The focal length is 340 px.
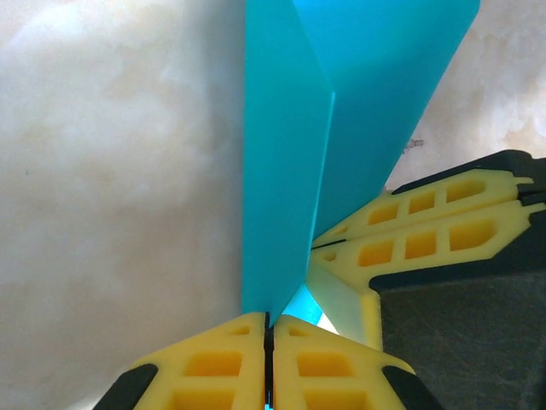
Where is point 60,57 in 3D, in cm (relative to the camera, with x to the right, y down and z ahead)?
(-4.7, -3.4, 7.5)

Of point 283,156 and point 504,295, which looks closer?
point 504,295

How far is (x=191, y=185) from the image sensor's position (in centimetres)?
9.4

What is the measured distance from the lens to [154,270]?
9.3cm

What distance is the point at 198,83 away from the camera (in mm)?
91

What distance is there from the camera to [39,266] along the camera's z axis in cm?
7.9

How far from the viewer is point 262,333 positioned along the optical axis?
0.252 feet

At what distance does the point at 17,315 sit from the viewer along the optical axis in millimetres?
78

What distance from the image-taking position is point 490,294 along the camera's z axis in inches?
2.51

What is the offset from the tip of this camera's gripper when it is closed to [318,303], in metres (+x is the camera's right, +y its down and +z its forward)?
(0.016, -0.002, 0.018)

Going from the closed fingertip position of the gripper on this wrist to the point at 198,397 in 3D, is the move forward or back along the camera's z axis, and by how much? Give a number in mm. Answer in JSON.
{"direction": "back", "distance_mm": 35}

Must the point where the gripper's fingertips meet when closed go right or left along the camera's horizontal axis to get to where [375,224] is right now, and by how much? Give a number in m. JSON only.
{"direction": "right", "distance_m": 0.033}

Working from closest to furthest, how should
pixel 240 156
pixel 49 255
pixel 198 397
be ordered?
pixel 198 397, pixel 49 255, pixel 240 156

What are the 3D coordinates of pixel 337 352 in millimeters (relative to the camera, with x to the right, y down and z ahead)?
(15, 30, 71)

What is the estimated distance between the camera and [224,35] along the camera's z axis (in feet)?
0.30

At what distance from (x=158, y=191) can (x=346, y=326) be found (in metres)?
0.06

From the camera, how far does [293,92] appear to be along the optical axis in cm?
7.9

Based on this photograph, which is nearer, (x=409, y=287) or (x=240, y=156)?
(x=409, y=287)

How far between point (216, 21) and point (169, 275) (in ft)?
0.23

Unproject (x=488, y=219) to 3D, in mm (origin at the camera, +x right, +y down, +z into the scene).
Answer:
(51, 3, 77)

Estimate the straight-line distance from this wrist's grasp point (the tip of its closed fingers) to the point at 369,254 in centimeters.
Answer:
3.5

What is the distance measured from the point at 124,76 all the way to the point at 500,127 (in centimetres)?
17.3

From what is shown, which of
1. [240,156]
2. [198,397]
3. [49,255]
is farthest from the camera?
[240,156]

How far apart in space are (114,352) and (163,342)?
0.043 feet

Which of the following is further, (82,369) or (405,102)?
(405,102)

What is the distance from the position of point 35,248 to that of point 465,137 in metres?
0.17
